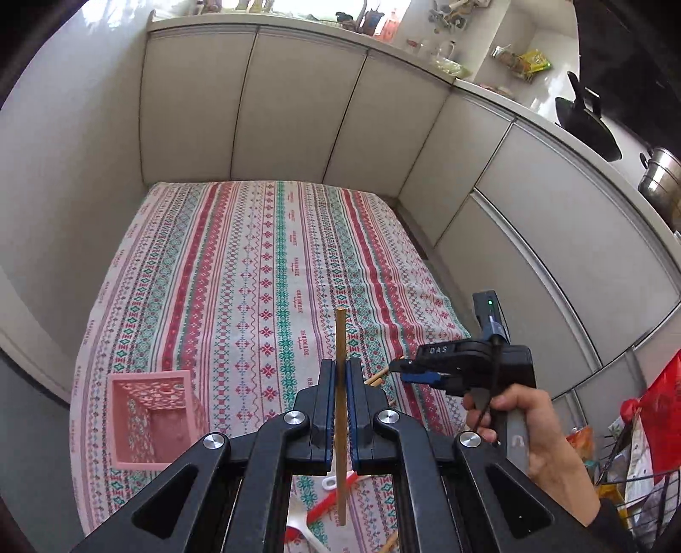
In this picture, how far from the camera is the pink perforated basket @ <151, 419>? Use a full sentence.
Relative to the camera, the pink perforated basket @ <151, 419> sits at a depth of 8.2 inches.
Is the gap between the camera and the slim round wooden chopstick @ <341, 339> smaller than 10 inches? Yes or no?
yes
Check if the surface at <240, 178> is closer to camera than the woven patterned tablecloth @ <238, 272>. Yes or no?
no
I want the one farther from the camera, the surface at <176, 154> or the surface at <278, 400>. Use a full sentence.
Between the surface at <278, 400> and the surface at <176, 154>, the one that lies farther from the camera is the surface at <176, 154>.
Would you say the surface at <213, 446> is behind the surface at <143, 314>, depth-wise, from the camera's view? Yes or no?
no
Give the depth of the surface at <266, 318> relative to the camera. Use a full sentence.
In this image, the depth of the surface at <266, 318> is roughly 13.9 inches.
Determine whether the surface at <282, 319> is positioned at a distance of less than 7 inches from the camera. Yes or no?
no
